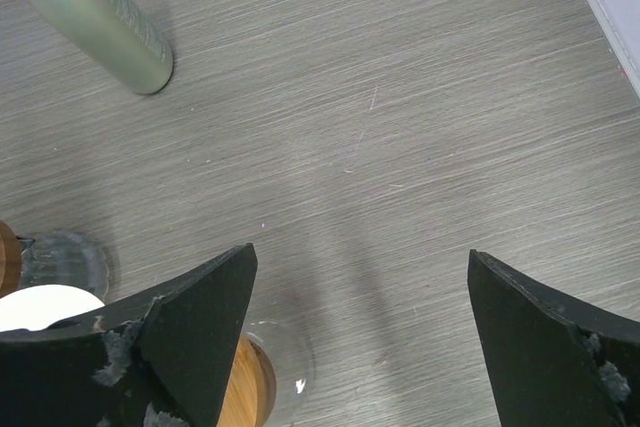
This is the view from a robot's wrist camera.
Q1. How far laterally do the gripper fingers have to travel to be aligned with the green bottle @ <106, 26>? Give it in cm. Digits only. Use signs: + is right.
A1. -22.1

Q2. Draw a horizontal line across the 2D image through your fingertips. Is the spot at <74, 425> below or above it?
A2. below

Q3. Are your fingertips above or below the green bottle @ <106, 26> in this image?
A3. below

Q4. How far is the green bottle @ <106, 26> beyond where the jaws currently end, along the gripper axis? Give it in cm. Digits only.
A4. 24.9

